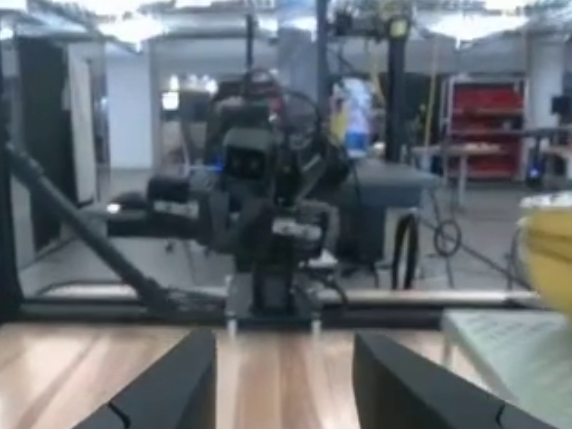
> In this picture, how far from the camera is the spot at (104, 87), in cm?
Approx. 417.4 cm.
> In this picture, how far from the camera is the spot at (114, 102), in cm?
Approx. 418.1 cm.
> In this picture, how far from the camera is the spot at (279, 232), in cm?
Approx. 58.9 cm.
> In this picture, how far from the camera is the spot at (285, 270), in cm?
Approx. 76.8 cm.
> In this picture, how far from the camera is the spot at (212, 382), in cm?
Approx. 9.0 cm.
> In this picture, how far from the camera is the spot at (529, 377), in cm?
Approx. 31.1 cm.
